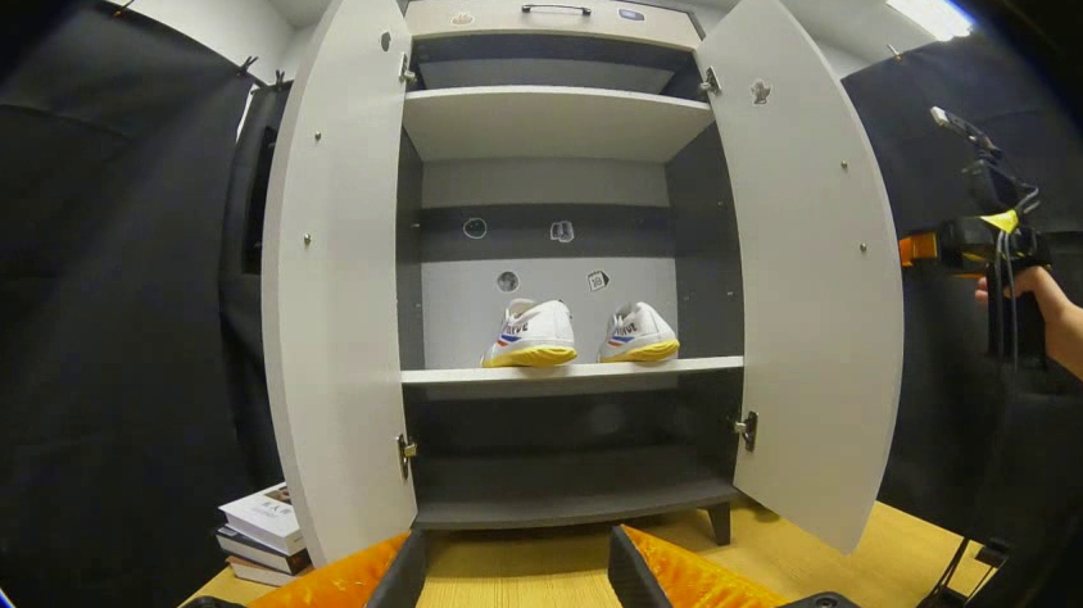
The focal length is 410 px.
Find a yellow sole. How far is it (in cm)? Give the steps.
Location: (540, 354)
Opposite edges: (497, 357), (575, 355)
Size in pixels = √((575 − 497)² + (357 − 355)²) = 78 px
Actual size ≈ 9.9 cm
Depth = focal length × actual size / size in pixels = 410 × 9.9 / 78 = 52.0 cm
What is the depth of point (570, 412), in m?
0.774
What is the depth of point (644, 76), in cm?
56.8
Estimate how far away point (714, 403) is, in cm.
59.9
